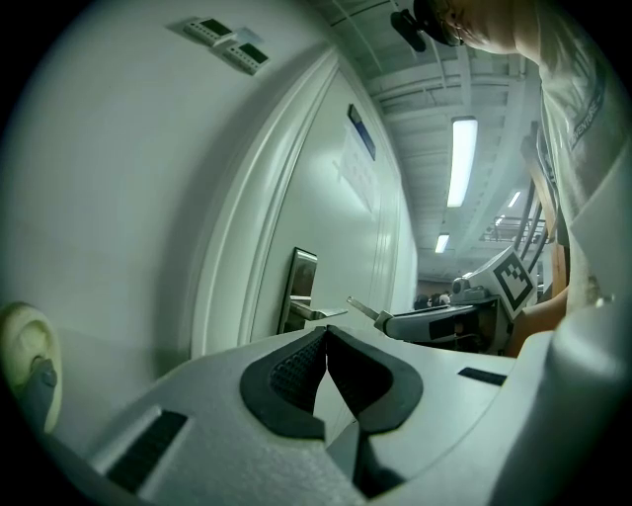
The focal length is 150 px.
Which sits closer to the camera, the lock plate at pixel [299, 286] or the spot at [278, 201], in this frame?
the spot at [278, 201]
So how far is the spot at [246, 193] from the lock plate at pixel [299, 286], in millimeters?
208 millimeters
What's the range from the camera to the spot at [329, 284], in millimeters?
418 millimeters
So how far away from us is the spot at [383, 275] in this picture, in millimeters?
847 millimeters
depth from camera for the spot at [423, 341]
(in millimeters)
134 millimeters
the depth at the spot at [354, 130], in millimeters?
509 millimeters
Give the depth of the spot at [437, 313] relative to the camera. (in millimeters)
132 millimeters
